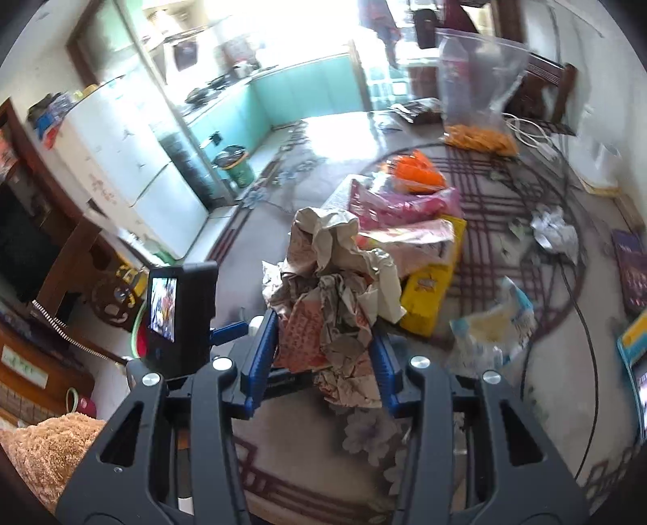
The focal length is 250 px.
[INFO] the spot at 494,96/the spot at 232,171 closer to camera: the spot at 494,96
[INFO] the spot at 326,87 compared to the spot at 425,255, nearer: the spot at 425,255
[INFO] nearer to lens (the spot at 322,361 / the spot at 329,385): the spot at 322,361
